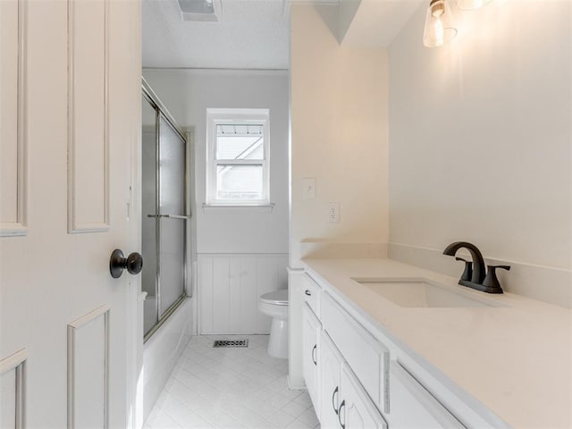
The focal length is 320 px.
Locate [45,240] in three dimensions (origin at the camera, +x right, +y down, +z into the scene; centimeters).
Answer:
(-39, 4, 51)

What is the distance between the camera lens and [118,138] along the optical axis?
2.58 feet

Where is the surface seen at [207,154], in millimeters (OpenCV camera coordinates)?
(-705, -544, 2881)

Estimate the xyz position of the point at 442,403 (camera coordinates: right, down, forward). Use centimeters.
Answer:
(24, 29, 49)

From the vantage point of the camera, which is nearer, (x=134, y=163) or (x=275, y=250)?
(x=134, y=163)

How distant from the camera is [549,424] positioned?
338 millimetres

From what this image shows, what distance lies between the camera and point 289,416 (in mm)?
1637

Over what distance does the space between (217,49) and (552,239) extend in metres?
2.45

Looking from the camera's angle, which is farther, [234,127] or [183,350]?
[234,127]

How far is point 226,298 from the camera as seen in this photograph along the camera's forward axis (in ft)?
9.34

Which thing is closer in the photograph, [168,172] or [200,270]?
[168,172]

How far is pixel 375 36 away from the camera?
176 centimetres

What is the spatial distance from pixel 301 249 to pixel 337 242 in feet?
0.70

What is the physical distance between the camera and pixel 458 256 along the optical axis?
47.4 inches

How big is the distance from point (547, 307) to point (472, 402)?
1.93 ft

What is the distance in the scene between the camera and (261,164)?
2975 millimetres

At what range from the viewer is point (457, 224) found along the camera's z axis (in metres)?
1.24

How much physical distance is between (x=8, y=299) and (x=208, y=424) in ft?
4.79

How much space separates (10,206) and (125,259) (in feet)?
1.11

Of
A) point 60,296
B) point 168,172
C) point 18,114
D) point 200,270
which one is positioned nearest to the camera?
point 18,114

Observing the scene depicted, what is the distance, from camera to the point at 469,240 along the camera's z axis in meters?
1.16

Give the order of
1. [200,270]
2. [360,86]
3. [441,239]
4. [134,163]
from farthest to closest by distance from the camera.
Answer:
[200,270] → [360,86] → [441,239] → [134,163]

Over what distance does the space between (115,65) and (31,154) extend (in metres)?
0.39
